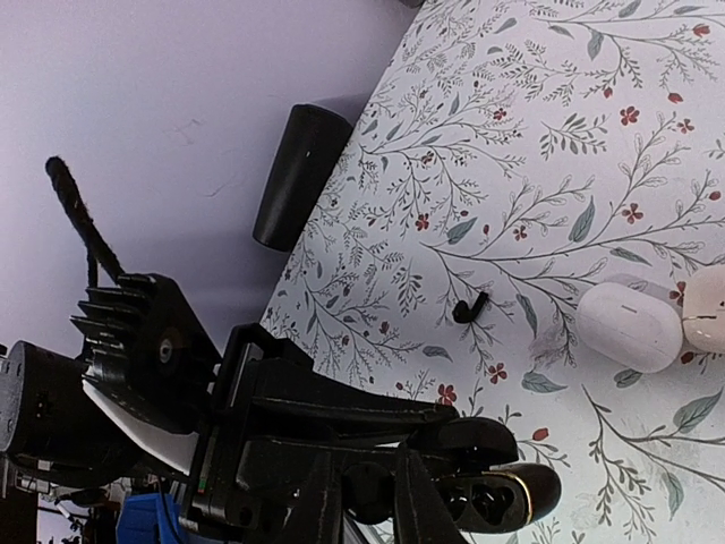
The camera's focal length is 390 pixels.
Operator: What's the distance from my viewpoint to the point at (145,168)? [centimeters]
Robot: 48.7 cm
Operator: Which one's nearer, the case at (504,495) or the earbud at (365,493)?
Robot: the earbud
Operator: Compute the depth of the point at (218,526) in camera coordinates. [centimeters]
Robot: 12.3 cm
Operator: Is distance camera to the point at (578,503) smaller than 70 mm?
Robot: no
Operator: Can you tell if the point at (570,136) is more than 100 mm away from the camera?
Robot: yes
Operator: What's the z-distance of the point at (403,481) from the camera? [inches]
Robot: 2.9 in
